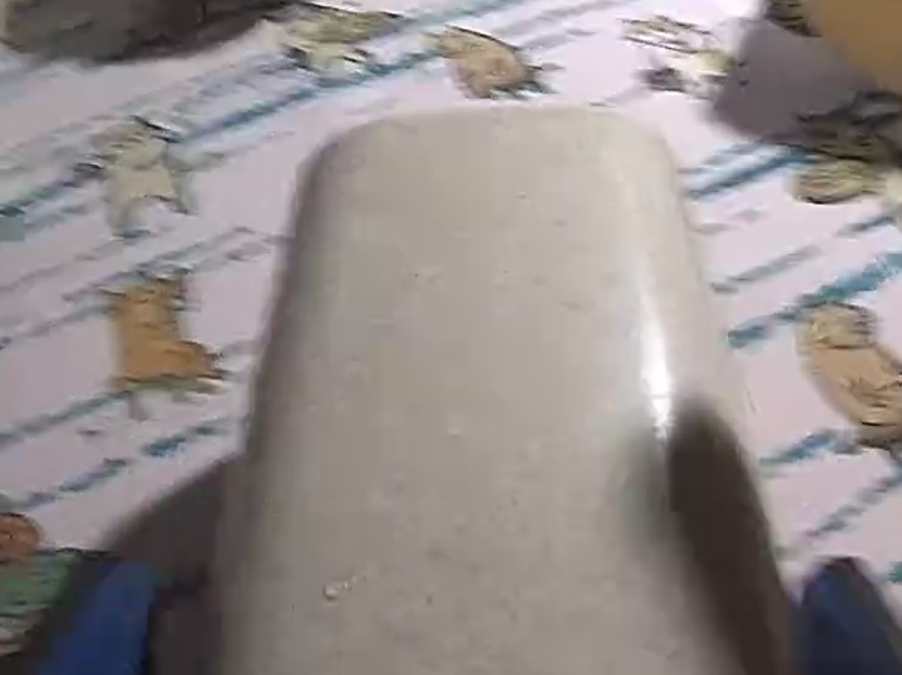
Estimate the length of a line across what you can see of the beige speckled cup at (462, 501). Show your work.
Real size ≈ 5.9 cm
Edge pixels: (227, 501), (762, 501)
Size in pixels = 762 - 227 = 535 px
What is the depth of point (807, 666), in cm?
9.4
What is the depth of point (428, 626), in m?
0.084
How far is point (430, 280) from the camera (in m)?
0.115
